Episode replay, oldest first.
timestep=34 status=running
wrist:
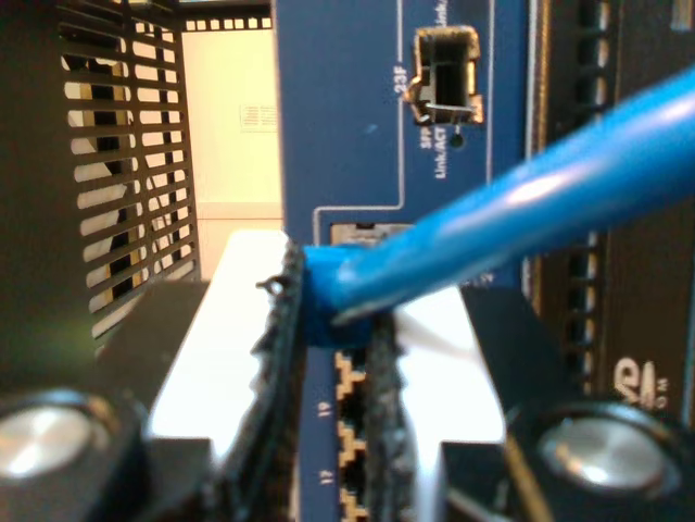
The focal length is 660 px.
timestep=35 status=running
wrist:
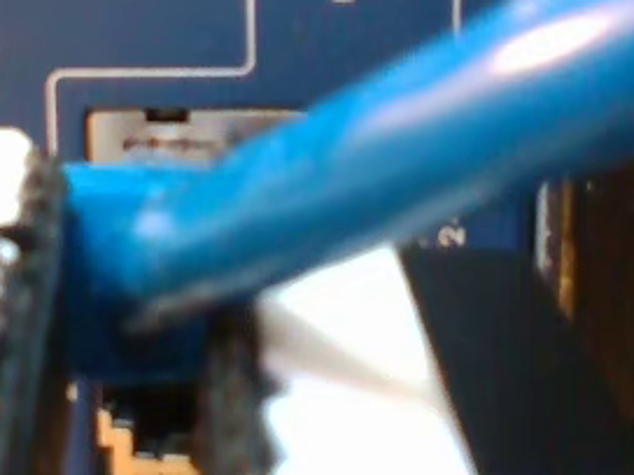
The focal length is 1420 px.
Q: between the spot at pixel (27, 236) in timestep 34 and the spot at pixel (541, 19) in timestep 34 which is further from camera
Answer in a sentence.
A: That's the spot at pixel (27, 236) in timestep 34.
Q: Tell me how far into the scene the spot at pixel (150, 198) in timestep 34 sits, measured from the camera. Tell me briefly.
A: About 43.2 cm.
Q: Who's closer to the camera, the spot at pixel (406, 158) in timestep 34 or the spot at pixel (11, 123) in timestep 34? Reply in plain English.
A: The spot at pixel (406, 158) in timestep 34, by the look of it.
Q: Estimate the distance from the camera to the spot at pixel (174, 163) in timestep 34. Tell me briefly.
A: 47.9 cm from the camera.
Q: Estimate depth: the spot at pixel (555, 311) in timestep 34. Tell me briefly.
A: About 11.0 cm from the camera.
